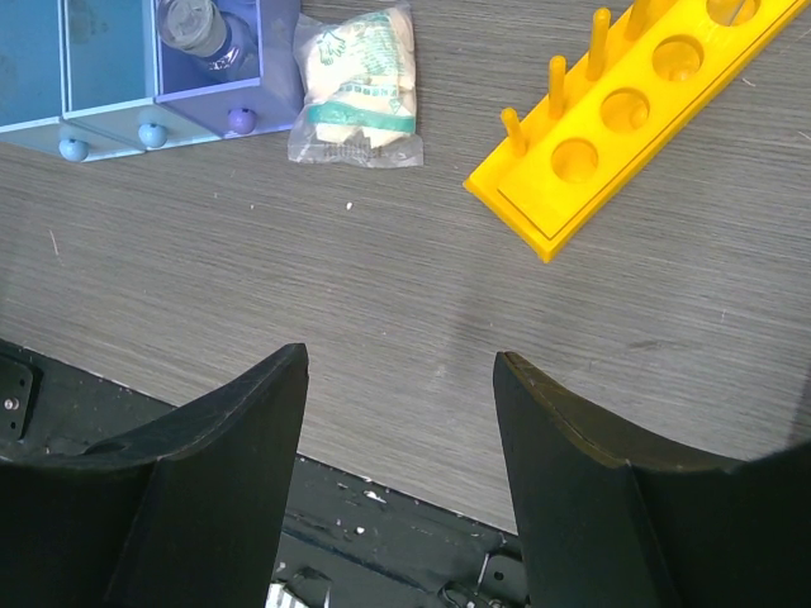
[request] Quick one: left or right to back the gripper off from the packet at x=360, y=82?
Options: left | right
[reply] right
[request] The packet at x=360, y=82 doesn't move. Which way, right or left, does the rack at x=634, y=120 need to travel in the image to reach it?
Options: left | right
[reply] left
